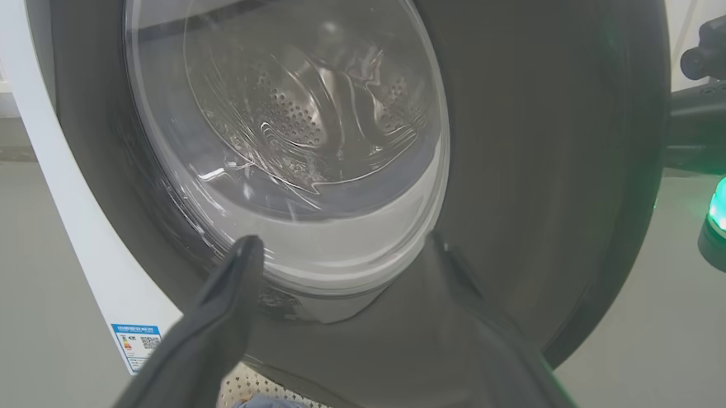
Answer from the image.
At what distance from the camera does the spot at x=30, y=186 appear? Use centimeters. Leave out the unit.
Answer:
106.0
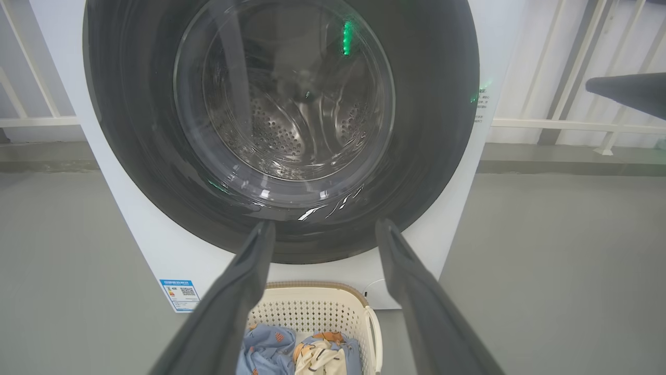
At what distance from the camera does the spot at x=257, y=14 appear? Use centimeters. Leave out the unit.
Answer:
29.2
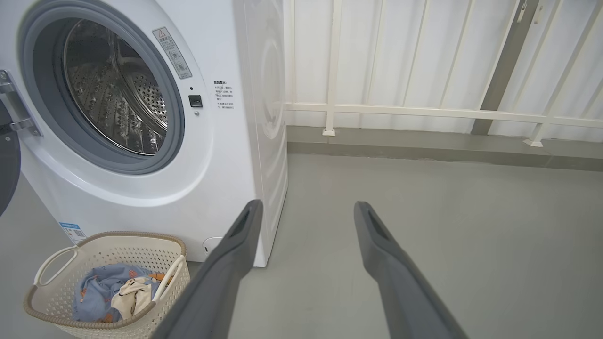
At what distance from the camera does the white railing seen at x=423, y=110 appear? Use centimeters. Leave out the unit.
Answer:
110.3
